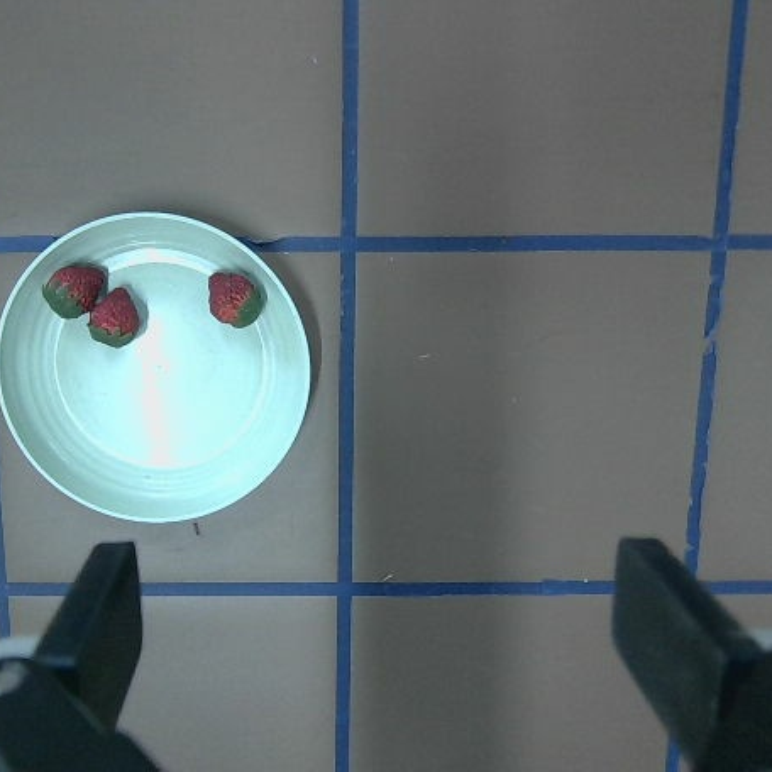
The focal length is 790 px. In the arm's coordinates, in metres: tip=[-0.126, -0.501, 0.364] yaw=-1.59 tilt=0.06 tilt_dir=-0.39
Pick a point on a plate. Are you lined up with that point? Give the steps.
Plate: pixel (161, 451)
Going straight down, the gripper lands at: (336, 341)
Gap right in the image ~ -0.118 m
Gap up in the image ~ -0.071 m
Image right, in the arm's axes = (cos(yaw), sin(yaw)) = (cos(-1.59), sin(-1.59)) = (-0.019, -1.000)
Image up, in the arm's axes = (-sin(yaw), cos(yaw)) = (1.000, -0.019)
Move = gap right * image right + gap up * image up = -0.118 * (-0.019, -1.000) + (-0.071) * (1.000, -0.019) = (-0.069, 0.119) m
Target = tip + move = (-0.126, -0.501) + (-0.069, 0.119) = (-0.195, -0.382) m
Length of the move = sqrt((-0.069)**2 + 0.119**2) = 0.138 m
Lined up (within 0.02 m)? 0.138 >= 0.02, so no
